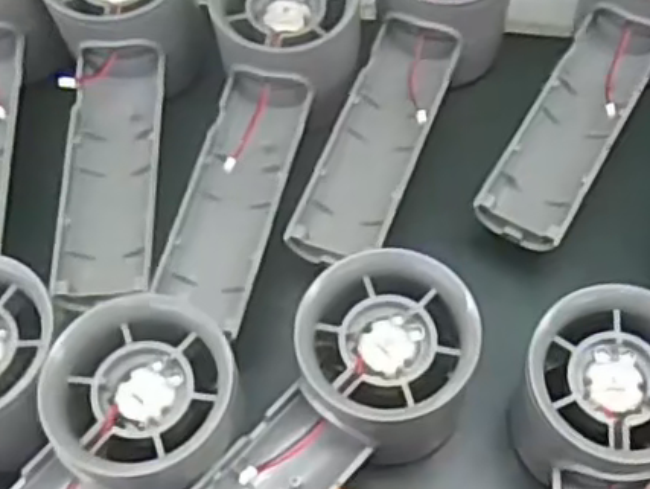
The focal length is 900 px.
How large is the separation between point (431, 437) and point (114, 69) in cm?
18.7

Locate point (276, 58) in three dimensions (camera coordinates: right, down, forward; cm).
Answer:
(-1.8, -7.1, 34.8)

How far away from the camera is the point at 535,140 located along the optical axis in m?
0.345

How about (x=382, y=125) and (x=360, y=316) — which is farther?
(x=382, y=125)

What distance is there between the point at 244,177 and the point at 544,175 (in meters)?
0.116

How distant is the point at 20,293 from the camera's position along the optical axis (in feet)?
0.992

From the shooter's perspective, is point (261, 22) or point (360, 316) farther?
point (261, 22)

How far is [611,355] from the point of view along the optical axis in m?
0.284

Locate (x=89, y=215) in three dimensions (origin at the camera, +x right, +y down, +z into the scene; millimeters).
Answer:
(-87, -11, 343)

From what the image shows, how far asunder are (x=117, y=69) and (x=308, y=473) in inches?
6.87

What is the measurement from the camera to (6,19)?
36.8 cm

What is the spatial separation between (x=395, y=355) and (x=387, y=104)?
12.0cm

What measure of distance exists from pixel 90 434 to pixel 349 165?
0.140 metres

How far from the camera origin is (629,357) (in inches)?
11.12

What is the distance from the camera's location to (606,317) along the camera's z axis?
28.5 cm

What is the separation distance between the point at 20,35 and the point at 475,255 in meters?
0.201

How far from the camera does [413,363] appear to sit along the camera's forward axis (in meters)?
0.286

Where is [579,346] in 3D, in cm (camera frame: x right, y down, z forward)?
(8.1, 3.3, 28.3)

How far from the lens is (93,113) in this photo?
1.177 ft

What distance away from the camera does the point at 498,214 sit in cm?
33.0

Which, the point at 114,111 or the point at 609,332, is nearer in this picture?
the point at 609,332
